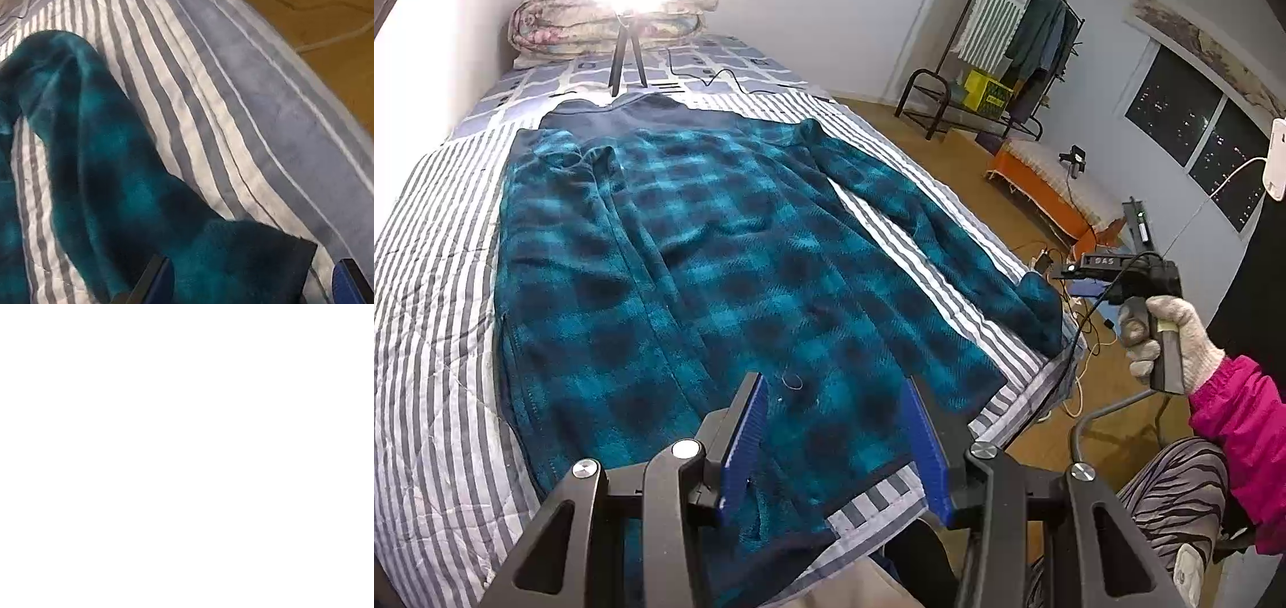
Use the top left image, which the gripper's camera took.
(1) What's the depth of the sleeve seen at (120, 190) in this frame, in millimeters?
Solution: 227 mm
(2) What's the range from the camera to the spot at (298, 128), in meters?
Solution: 0.211 m
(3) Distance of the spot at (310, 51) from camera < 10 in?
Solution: no
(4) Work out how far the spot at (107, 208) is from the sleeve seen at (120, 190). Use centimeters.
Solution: 1.6 cm
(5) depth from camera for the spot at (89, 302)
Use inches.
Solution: 8.4 in
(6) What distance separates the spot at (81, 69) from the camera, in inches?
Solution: 12.3 in
